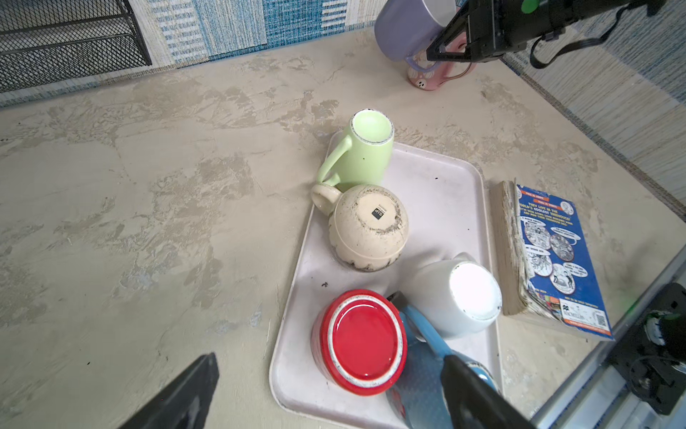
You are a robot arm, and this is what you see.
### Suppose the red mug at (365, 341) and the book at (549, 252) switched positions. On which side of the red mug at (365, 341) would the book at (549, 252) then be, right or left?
left

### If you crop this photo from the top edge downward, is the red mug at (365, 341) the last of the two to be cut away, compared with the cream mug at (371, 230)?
yes

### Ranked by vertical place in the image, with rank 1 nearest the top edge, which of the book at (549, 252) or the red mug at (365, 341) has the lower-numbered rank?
the book

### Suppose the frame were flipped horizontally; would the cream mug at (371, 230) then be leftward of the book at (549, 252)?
no

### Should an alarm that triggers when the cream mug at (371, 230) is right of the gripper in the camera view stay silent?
no

